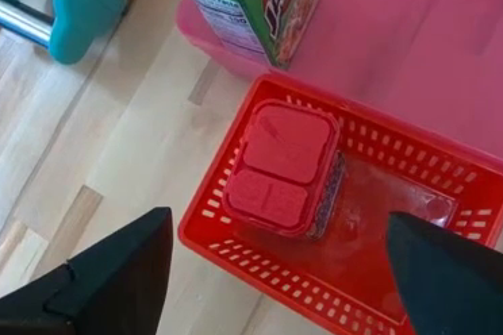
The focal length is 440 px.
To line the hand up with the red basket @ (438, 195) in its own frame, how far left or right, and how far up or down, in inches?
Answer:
It's 4.5 in right and 2.5 in down.
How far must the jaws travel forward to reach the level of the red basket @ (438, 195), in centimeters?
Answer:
Approx. 15.1 cm.
